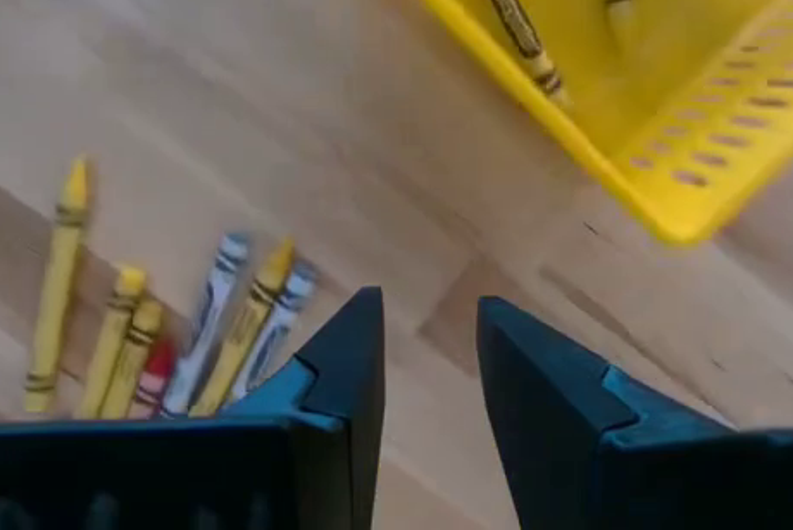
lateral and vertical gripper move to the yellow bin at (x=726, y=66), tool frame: 10 centimetres to the right, 4 centimetres up
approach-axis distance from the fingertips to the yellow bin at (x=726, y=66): 9 centimetres
